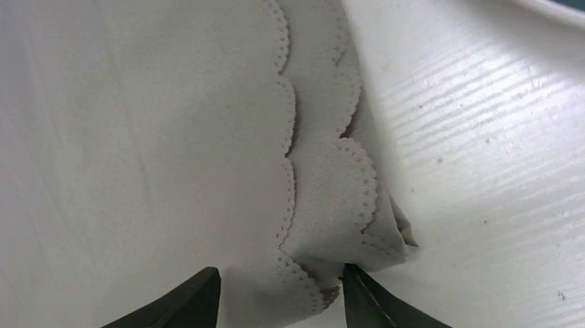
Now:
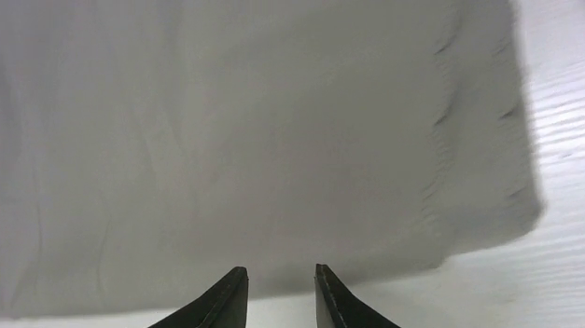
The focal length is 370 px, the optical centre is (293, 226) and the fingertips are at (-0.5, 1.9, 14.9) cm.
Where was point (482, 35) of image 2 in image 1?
[319, 45]
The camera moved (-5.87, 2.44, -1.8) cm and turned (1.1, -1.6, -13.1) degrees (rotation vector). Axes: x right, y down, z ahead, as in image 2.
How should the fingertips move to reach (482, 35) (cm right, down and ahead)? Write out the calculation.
Match in image 1: (319, 45)
Lens distortion: small
With the camera's turn undone = (319, 45) rotated by (-1.1, 1.6, 13.1) degrees = (368, 65)
Disparity in x = 368 - 482 = -114 px
Pixels from centre = 368 - 293 = 75 px
Depth = (focal length * move right - pixels from centre * move ahead) / disparity = (370 * (-5.87) - 75 * (-1.8)) / (-114) = (-2171.9 - (-135)) / (-114) = -2036.9 / (-114) = 17.9 cm
Right of the camera: about 9.3 cm
Down from the camera: about -9.4 cm
Offset = (right, down, depth) - fingertips = (9.3, -9.4, 17.9) - (-0.5, 1.9, 14.9) = (9.8, -11.3, 3.0) cm
If I closed now, would that point be between the fingertips? no
